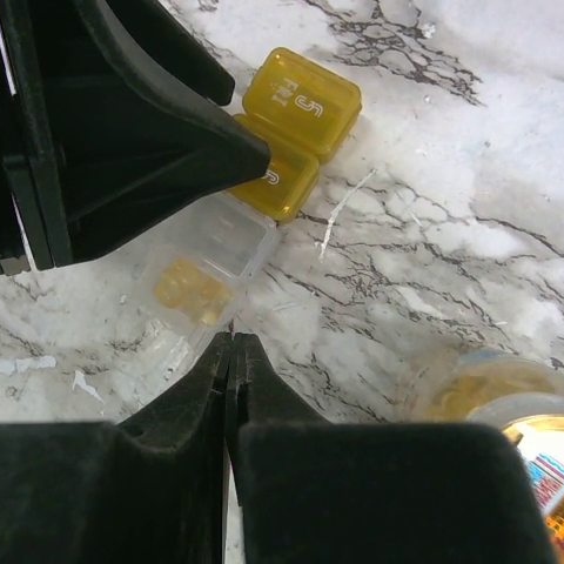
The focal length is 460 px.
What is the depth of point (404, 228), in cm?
18.7
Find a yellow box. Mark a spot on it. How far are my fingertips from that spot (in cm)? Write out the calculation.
Where the fingertips would meet: at (234, 341), depth: about 14.9 cm
Yellow box: at (304, 102), depth: about 17.2 cm
Ahead = object depth - fingertip depth = 17.2 - 14.9 = 2.3 cm
Right of the fingertips: about 2.5 cm
Down from the fingertips: about -8.6 cm
Distance = sqrt(ahead^2 + right^2 + down^2) = sqrt(2.3^2 + 2.5^2 + (-8.6)^2) = 9.2 cm
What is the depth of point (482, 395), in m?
0.112
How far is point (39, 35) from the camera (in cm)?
8.4
